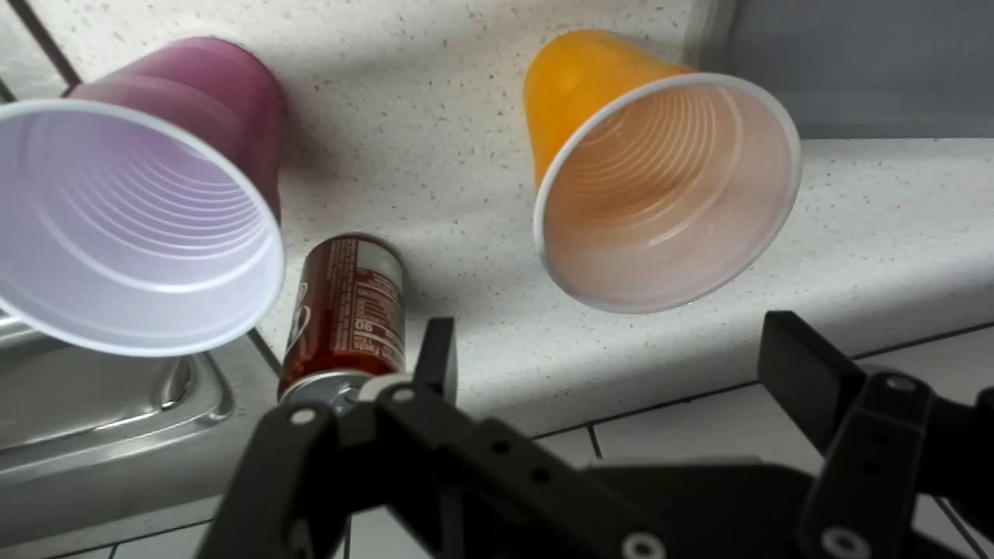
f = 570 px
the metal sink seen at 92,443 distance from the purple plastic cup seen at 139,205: 26.6 cm
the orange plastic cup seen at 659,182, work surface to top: 12.2 cm
